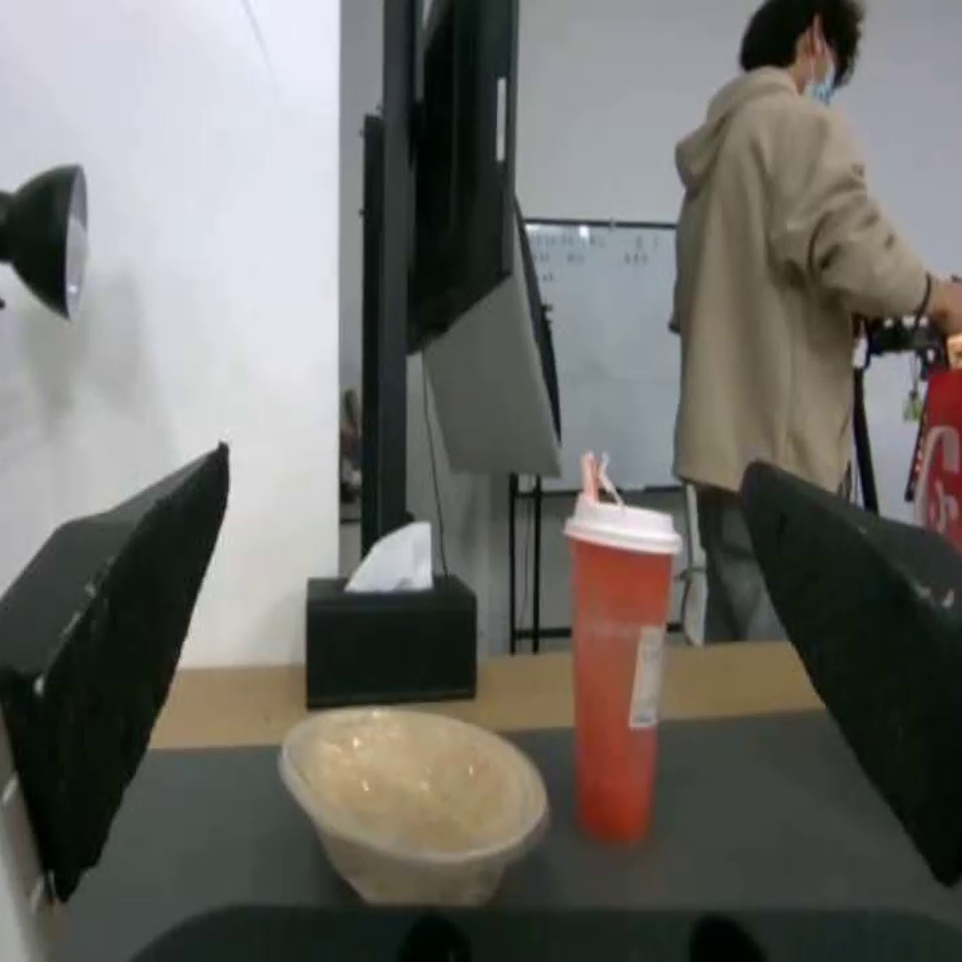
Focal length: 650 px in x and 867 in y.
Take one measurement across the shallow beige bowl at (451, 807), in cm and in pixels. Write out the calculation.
True span ≈ 15.2 cm
Edge pixels: (302, 807), (547, 807)
Span in the image = 547 − 302 = 245 px
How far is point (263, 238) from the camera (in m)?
0.862
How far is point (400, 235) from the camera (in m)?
1.003
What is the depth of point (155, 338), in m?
0.844
